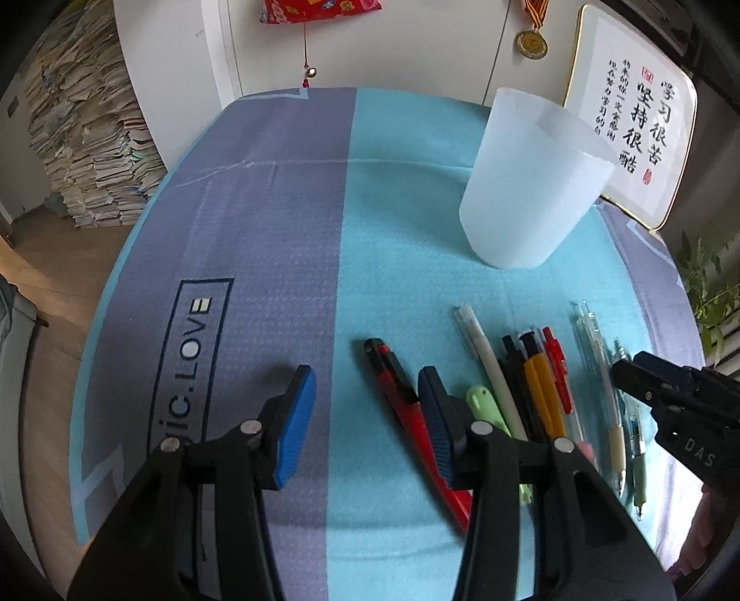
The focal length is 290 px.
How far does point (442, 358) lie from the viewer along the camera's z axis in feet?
0.46

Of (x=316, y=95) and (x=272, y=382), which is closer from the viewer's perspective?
(x=272, y=382)

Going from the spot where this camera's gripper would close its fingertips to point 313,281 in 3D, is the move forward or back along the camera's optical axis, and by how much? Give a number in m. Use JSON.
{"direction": "forward", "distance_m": 0.025}

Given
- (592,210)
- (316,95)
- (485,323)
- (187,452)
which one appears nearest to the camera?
(187,452)

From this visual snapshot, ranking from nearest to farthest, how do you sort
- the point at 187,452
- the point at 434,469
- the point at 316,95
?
1. the point at 187,452
2. the point at 434,469
3. the point at 316,95

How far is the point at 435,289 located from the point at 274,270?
9.3 cm

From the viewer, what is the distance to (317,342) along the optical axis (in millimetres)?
140

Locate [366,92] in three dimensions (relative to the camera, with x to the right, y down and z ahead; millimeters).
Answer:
(-6, -267, 289)

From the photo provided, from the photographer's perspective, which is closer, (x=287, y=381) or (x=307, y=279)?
(x=287, y=381)

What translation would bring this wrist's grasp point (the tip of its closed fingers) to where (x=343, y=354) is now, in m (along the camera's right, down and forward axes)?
(-0.014, -0.009, 0.007)

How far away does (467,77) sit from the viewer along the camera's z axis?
1.341 feet

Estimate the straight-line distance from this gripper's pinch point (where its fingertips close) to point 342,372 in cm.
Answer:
1.4

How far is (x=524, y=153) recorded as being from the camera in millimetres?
103

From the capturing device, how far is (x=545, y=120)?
12.1 centimetres

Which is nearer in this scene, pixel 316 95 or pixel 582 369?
pixel 582 369

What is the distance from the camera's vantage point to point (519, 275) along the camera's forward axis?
0.549 ft

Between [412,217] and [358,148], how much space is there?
92 millimetres

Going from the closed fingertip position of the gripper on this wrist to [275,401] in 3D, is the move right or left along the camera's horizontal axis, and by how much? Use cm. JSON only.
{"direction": "left", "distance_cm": 3.3}

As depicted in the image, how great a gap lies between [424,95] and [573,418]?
381mm

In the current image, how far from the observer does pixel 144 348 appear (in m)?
0.13

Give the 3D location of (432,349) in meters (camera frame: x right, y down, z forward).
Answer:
(0.031, 0.024, 0.142)

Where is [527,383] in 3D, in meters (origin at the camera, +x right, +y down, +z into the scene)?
(0.079, 0.041, 0.124)

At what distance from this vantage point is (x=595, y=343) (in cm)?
14.1

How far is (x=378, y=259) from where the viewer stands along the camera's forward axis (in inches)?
6.50

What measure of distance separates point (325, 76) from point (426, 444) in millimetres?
614

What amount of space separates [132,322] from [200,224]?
0.08 metres

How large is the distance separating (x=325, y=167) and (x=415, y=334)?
14.8 cm
